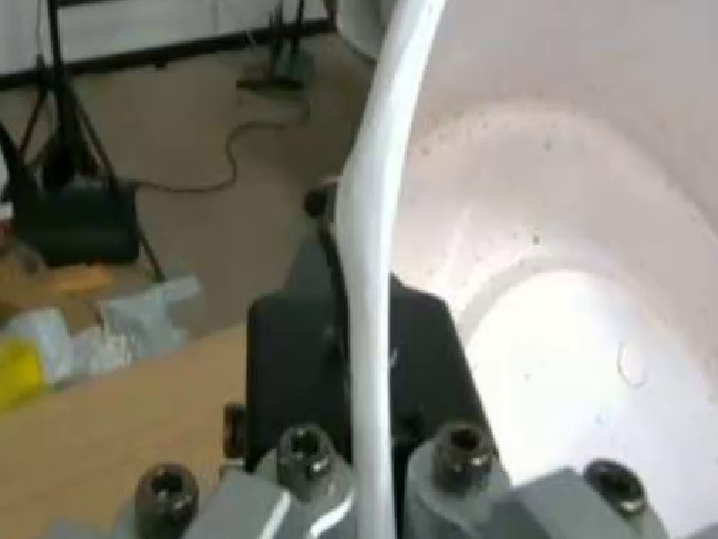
I'd like the distance from the camera to the spot at pixel <83, 88>. (in feet) Leave out the unit. Answer: 8.3
How far is the spot at pixel <306, 31> from where the picture was taken, in feet? Leave out the unit. Answer: 10.0
What distance is there between the spot at pixel <306, 31> and the spot at pixel <60, 313>, in feet? Leave out the unit. Answer: 6.0
Is the spot at pixel <240, 110> in front of the spot at pixel <60, 313>, as seen from the camera? Reply YES or NO. Answer: NO.
